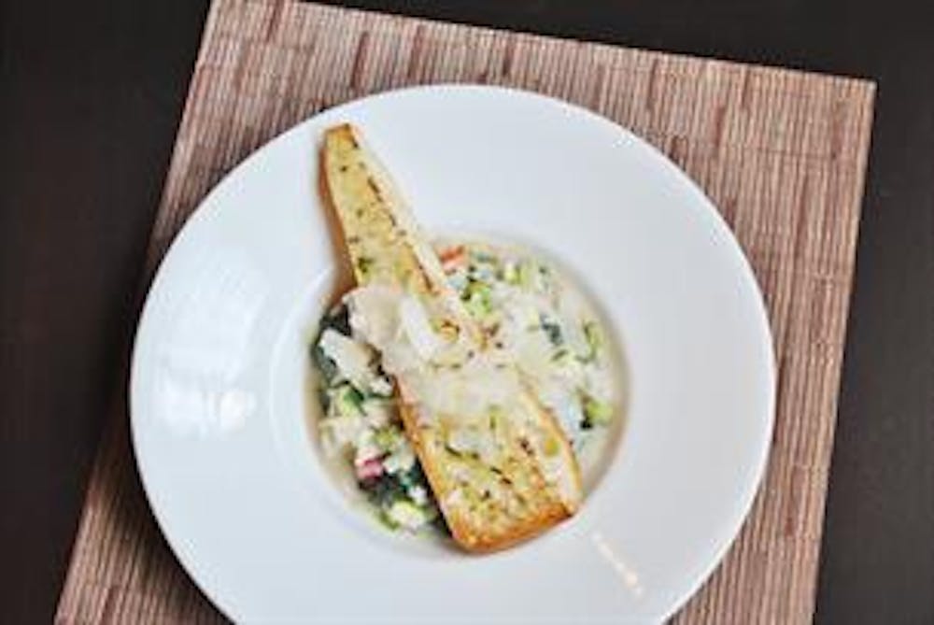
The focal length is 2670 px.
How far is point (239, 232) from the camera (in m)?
1.092
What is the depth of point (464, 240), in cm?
111.0
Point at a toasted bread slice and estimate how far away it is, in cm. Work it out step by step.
Location: (516, 434)
Opposite edges: (333, 128), (531, 535)
Size in pixels = √((531 - 333)² + (535 - 128)²) = 453 px
Actual size ≈ 18.0 cm
Distance from the camera = focal length · actual size / size in pixels = 2670 · 18.0 / 453 = 106.1 cm
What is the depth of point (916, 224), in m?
1.134
